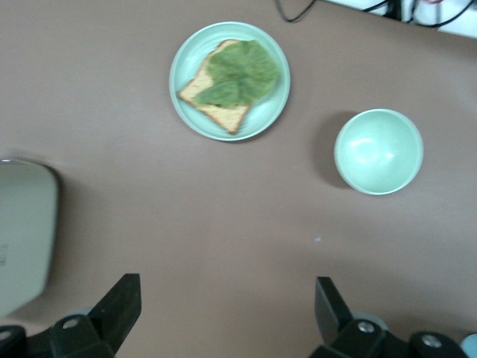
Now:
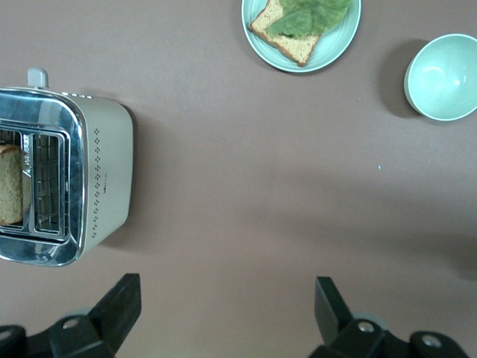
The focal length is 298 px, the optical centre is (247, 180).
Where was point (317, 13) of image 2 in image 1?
[245, 84]
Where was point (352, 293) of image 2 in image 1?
out of view
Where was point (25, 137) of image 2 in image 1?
out of view
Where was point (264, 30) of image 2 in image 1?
[192, 99]
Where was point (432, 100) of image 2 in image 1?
[366, 171]
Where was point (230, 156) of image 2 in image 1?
[159, 223]
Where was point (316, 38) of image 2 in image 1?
[246, 108]
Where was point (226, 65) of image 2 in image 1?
[157, 131]
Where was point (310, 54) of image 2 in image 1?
[240, 122]
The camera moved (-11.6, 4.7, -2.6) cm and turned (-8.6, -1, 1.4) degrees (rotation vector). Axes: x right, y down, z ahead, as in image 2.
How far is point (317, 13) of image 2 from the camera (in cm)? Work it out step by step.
Match in image 1: (245, 84)
Lens distortion: small
Without the rotation = (245, 84) rotated by (8.6, 1, -1.4) degrees = (247, 32)
Shift in x = 247 - 317 = -70 px
Pixels from centre = 247 - 247 = 0 px
Depth = (focal length * move right - pixels from centre * move ahead) / shift = (298 * (-11.6) - 0 * (-2.6)) / (-70) = (-3456.8 - 0) / (-70) = -3456.8 / (-70) = 49.4 cm
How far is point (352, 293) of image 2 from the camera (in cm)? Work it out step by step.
Match in image 1: out of view, so can't triangulate
Depth ~ 61.5 cm
